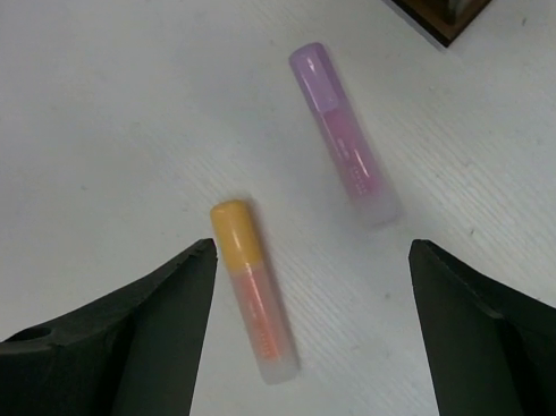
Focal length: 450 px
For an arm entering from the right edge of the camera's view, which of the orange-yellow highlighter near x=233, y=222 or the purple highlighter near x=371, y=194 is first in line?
the purple highlighter
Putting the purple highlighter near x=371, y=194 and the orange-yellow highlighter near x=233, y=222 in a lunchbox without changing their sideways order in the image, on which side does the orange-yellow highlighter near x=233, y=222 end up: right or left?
left
